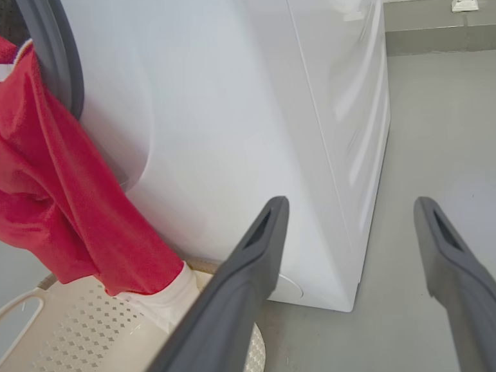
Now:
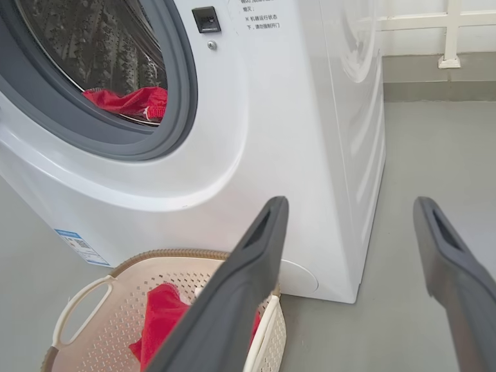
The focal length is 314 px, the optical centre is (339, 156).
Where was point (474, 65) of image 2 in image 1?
[495, 6]
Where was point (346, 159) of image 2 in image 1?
[327, 125]
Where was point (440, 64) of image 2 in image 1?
[454, 6]
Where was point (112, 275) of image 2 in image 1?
[41, 286]
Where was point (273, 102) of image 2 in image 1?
[172, 25]
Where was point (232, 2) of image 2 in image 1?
out of view
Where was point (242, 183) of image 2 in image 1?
[170, 168]
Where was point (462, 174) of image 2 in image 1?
[484, 138]
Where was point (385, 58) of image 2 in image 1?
[386, 4]
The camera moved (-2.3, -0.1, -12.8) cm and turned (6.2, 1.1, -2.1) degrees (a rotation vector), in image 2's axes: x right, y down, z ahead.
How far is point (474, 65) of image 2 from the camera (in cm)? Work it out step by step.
In image 1: (495, 6)
Lens distortion: small
With the camera's turn undone = (495, 6) rotated by (-6.2, -1.1, 2.1) degrees = (486, 52)
Shift in y = 52 - 65 = -13 px
Pixels from centre = 52 - 156 = -104 px
Depth = (focal length * move down - pixels from centre * move ahead) / shift = (314 * (-0.1) - (-104) * (-12.8)) / (-13) = (-31.4 - 1331.2) / (-13) = -1362.6 / (-13) = 104.8 cm
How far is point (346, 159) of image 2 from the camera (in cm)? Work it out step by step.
In image 1: (327, 125)
Lens distortion: small
With the camera's turn undone = (327, 125) rotated by (-6.2, -1.1, 2.1) degrees = (322, 159)
Shift in x = 322 - 346 = -24 px
Pixels from centre = 322 - 339 = -17 px
Depth = (focal length * move right - pixels from centre * move ahead) / shift = (314 * (-2.3) - (-17) * (-12.8)) / (-24) = (-722.2 - 217.6) / (-24) = -939.8 / (-24) = 39.2 cm
